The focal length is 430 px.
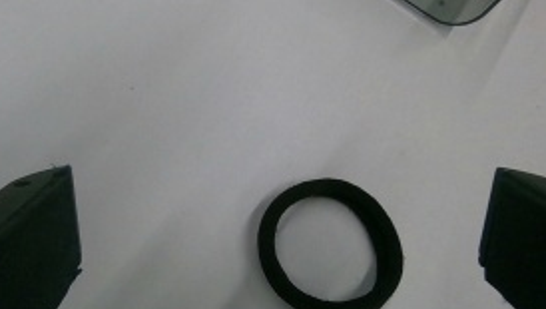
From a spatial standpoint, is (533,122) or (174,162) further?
(533,122)

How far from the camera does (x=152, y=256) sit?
0.13 m

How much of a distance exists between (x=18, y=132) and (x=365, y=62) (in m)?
0.13

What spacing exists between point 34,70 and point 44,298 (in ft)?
0.32

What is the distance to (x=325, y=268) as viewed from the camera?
5.69 inches

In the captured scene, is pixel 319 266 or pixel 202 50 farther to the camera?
pixel 202 50

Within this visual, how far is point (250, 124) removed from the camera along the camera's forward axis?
0.16 m

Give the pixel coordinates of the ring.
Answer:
(331, 248)

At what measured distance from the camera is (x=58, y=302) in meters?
0.08

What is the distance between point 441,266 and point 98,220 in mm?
117

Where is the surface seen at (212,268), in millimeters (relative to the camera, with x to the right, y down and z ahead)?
(-19, 36, 135)

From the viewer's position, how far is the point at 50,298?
0.252ft

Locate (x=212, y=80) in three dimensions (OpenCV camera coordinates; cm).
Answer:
(-2.3, -2.8, 16.1)

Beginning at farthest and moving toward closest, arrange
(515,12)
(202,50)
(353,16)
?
(515,12) > (353,16) > (202,50)

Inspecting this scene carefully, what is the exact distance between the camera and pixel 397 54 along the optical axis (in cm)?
18.7

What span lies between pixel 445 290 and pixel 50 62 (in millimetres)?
159

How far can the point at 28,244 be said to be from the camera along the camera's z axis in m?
0.07

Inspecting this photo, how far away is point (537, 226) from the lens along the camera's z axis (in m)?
0.08
